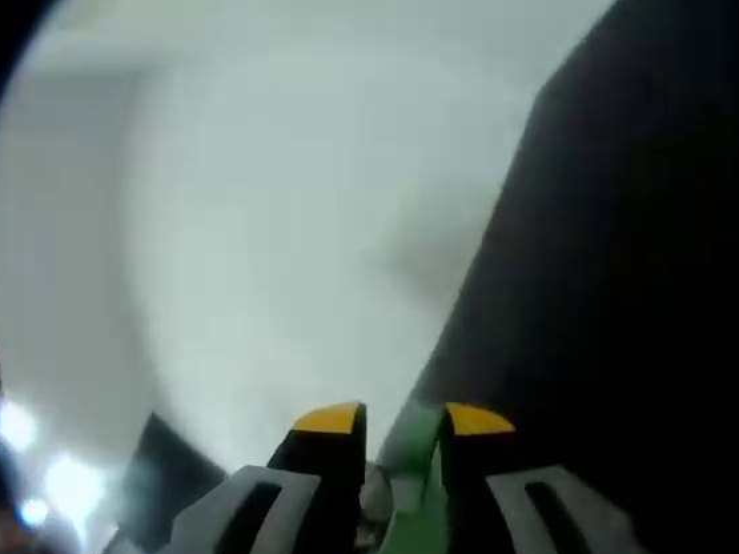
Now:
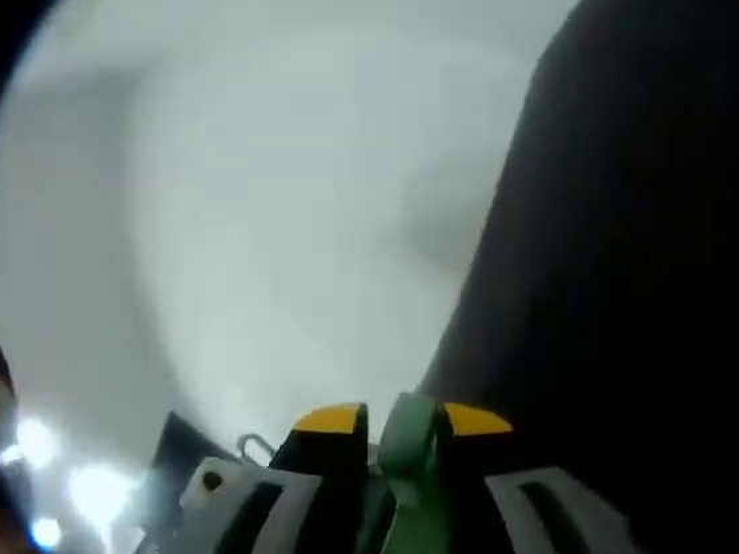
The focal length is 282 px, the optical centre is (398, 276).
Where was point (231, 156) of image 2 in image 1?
[224, 166]
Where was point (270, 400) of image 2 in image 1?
[252, 415]
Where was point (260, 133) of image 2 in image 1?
[255, 145]
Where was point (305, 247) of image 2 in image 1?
[294, 264]
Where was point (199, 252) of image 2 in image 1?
[186, 261]
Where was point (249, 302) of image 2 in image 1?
[234, 316]
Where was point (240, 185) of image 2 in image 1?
[231, 197]
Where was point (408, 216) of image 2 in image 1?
[399, 238]
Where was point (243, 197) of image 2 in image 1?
[233, 209]
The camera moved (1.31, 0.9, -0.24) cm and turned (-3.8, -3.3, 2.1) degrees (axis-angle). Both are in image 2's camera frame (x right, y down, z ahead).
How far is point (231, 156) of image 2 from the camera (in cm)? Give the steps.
Same point in image 1: (224, 166)
Lens distortion: too large to triangulate
Estimated depth ≈ 70.1 cm
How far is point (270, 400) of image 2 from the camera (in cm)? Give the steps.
Same point in image 1: (252, 415)
Lens distortion: too large to triangulate
Estimated depth ≈ 122.2 cm
